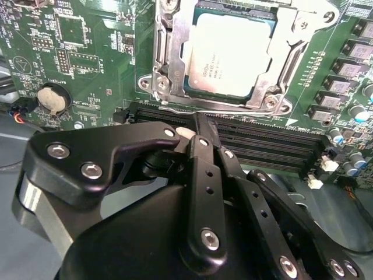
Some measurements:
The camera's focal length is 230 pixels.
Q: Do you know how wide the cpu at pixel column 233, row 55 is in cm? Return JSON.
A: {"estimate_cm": 4.5}
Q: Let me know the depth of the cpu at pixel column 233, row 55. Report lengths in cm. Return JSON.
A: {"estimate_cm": 12.9}
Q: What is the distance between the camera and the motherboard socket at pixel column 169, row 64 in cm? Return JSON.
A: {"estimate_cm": 13.8}
